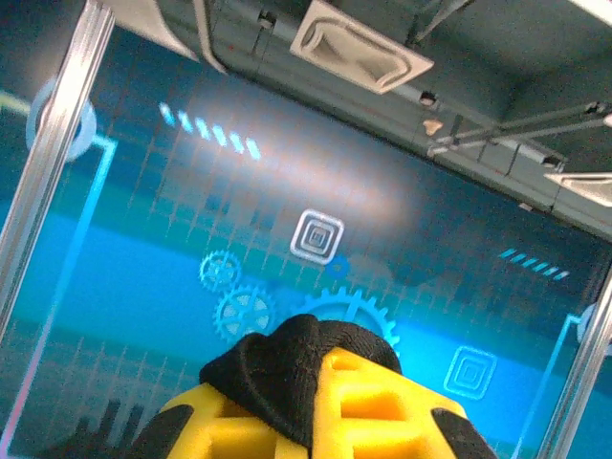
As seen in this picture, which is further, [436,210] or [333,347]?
[436,210]

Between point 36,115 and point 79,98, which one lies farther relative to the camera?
point 79,98

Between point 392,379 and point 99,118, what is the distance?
2.279ft

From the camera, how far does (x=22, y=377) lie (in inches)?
25.19

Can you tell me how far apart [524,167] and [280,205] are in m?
4.444

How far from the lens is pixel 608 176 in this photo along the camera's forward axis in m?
3.391

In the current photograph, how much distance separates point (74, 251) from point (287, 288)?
1.260 ft

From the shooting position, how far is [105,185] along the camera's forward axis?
25.09 inches

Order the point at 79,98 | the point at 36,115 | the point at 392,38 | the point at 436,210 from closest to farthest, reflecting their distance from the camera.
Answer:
1. the point at 36,115
2. the point at 79,98
3. the point at 436,210
4. the point at 392,38

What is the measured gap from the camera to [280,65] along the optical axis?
3.273m

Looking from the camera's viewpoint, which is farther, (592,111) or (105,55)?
(592,111)

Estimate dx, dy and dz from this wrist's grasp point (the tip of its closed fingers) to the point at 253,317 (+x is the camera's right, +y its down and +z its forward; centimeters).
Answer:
(-10.2, 13.8, 63.0)

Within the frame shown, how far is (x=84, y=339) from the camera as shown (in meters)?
0.657

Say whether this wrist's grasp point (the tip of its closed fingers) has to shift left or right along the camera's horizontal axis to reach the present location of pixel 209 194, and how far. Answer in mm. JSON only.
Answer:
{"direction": "left", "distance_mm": 176}

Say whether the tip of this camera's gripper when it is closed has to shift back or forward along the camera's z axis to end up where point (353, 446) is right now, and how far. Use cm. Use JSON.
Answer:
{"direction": "back", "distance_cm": 3.6}

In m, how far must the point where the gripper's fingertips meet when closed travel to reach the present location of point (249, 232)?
0.620

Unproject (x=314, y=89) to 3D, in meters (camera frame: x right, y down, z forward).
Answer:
(0.075, -1.275, 3.394)

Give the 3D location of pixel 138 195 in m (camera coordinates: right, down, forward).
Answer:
(-0.295, -0.059, 0.652)

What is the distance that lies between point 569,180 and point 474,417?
12.392ft

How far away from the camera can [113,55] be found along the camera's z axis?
615 millimetres

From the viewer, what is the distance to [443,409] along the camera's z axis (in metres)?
0.061

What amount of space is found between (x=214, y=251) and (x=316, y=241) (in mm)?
196

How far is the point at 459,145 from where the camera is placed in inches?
160.61

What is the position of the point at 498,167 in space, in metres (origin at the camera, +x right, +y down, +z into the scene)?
(2.185, -0.694, 4.193)

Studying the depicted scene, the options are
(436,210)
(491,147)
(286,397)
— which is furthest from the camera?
(491,147)

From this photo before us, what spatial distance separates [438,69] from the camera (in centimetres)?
333.0

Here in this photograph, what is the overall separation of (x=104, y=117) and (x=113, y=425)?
1.825 ft
